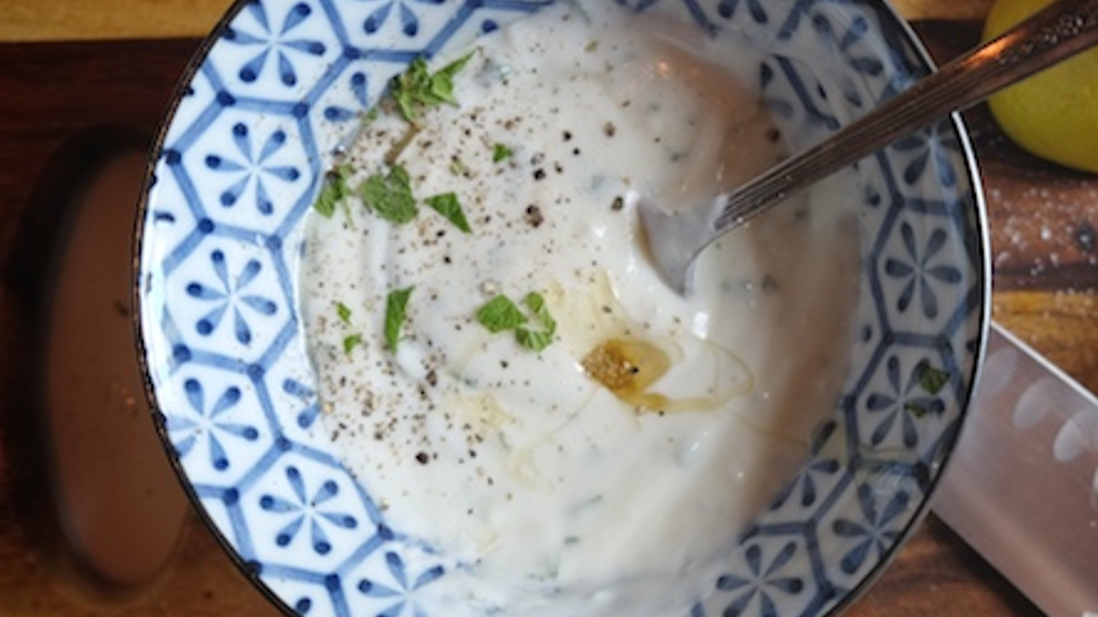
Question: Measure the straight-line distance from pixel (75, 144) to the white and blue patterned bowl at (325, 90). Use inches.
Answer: 2.4 inches

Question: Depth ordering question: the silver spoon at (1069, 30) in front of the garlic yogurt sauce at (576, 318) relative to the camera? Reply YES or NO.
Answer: YES

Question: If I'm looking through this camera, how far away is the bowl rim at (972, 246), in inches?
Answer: 17.4 inches

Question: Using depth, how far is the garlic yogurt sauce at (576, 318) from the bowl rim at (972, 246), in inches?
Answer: 3.4 inches

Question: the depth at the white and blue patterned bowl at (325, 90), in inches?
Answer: 18.7 inches

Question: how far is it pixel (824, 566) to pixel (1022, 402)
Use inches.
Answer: 2.1 inches

